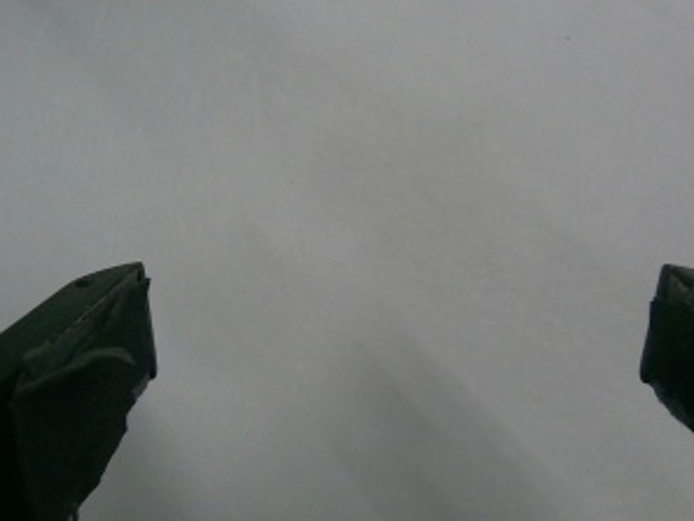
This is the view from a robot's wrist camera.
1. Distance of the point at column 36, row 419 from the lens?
6.0 cm
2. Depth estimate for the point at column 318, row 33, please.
20.3 cm
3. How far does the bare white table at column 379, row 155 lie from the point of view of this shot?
18.0 cm
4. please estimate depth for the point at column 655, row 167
18.3 cm
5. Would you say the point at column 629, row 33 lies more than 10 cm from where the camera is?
Yes
